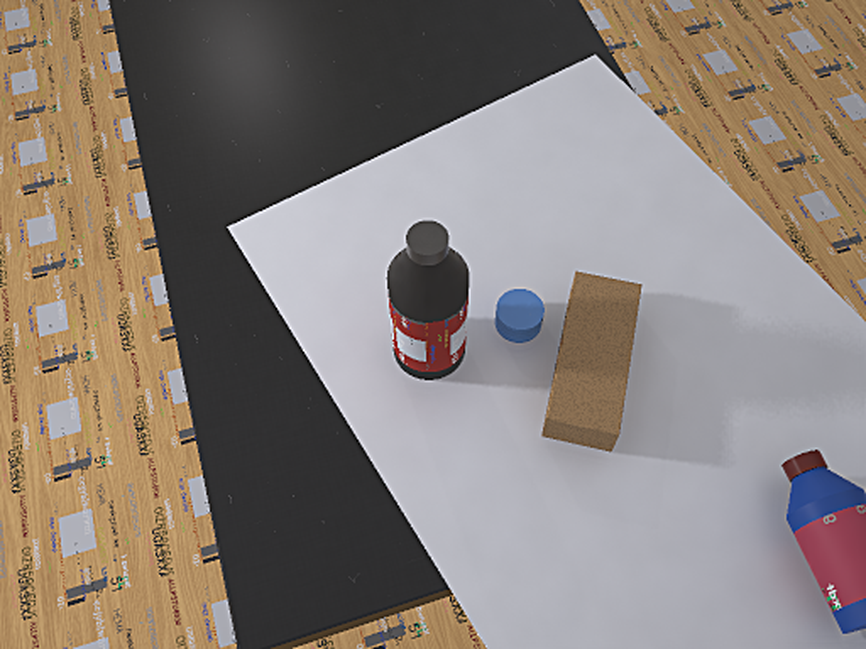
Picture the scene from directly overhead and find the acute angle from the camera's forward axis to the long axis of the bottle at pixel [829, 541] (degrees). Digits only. 15
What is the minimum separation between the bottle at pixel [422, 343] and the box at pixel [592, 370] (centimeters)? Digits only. 7.7
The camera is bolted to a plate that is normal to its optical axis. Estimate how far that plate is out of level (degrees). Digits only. 30
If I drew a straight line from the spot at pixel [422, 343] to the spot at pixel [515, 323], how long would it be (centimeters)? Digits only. 9.7
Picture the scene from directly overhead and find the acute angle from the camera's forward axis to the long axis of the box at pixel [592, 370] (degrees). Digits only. 14
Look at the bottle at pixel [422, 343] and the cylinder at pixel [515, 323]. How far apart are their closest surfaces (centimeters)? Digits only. 3.0
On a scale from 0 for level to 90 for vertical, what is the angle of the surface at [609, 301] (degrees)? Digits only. 0
